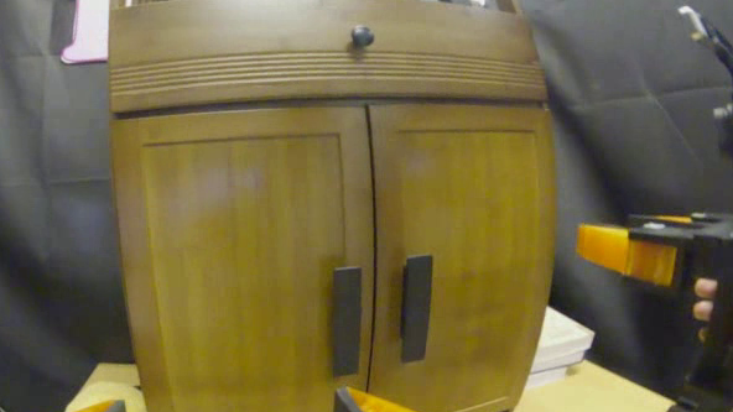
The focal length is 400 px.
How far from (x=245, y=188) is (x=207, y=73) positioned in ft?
0.44

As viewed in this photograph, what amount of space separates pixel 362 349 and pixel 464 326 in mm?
128

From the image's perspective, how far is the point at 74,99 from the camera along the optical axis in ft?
2.61

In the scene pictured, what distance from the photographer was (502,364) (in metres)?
0.48

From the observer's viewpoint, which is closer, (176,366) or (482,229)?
(176,366)

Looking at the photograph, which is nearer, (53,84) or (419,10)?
(419,10)

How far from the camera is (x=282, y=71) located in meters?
0.36

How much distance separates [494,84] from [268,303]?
376 mm

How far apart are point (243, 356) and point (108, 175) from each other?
758 mm

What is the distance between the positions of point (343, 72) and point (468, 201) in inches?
7.97

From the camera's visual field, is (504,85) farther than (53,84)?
No

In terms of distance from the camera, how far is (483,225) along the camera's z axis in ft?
1.45

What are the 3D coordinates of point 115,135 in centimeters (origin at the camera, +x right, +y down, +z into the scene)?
(-22.9, -7.8, 30.9)

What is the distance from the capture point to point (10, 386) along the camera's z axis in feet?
2.21

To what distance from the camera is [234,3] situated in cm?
34.8

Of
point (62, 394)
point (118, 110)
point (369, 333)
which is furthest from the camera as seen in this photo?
point (62, 394)

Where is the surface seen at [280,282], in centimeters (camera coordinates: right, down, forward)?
(-8.1, 8.6, 37.4)

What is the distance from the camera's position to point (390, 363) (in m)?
0.42

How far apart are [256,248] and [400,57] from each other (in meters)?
0.27

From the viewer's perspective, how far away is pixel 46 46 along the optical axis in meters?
0.76

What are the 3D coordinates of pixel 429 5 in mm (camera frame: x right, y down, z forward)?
(95, -261, 415)

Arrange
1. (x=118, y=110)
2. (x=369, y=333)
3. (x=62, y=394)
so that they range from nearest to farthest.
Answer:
(x=118, y=110) < (x=369, y=333) < (x=62, y=394)

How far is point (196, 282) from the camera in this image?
346mm
